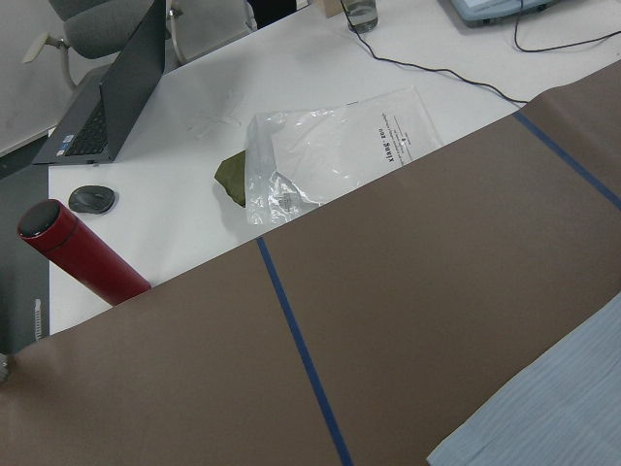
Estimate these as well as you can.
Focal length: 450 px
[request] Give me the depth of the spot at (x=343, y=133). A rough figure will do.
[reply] Roughly 0.84 meters from the viewpoint.
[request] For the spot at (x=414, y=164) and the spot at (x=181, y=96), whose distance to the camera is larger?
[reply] The spot at (x=181, y=96).
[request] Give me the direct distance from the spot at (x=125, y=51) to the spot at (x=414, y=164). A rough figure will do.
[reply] That's roughly 0.64 meters.
